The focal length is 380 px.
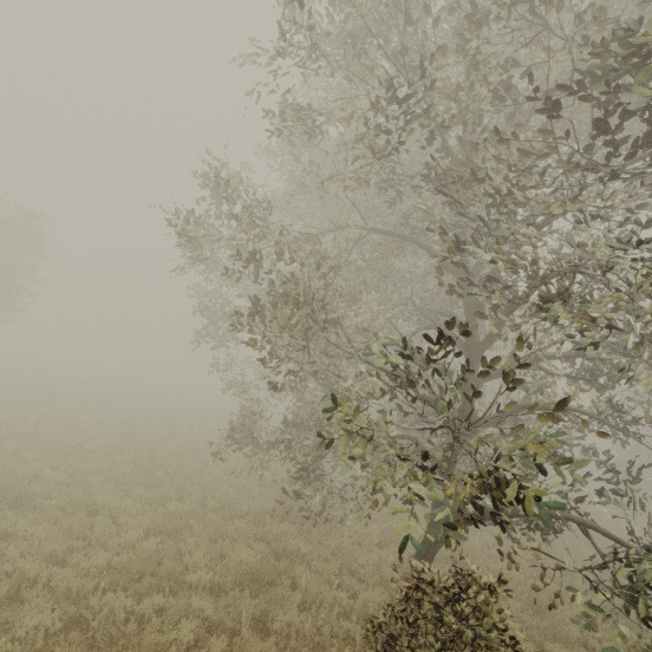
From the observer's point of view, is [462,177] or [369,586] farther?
[369,586]

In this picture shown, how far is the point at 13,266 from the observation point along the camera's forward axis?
957 inches

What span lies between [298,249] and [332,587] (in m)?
8.52

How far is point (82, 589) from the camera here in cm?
740

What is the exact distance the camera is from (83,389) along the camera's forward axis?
99.0 ft

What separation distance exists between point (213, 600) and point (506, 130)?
12307 millimetres

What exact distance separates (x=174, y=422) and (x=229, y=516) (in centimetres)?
1497

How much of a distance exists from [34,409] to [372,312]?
18.9m

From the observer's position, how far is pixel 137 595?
7144 millimetres

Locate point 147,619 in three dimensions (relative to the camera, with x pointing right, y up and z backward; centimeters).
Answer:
(-309, -507, -692)

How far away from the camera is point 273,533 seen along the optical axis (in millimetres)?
11391

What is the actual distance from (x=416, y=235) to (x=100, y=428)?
16.7 metres

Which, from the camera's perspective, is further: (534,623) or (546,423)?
(534,623)

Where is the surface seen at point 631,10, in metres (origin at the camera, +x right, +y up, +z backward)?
(6.29, 6.52, -7.29)

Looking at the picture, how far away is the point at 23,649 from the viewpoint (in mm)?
5847

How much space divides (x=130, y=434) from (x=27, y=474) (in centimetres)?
664

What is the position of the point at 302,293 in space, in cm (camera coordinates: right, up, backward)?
(-42, 63, -707)

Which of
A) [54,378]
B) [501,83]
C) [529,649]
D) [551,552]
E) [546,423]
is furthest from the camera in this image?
[54,378]

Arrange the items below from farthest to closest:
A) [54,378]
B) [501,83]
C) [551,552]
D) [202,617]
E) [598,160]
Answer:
1. [54,378]
2. [551,552]
3. [598,160]
4. [202,617]
5. [501,83]

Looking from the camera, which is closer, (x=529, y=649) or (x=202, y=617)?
(x=202, y=617)

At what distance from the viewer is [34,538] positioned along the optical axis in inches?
324

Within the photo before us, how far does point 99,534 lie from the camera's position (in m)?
9.25

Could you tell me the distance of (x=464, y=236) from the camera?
8.50 metres
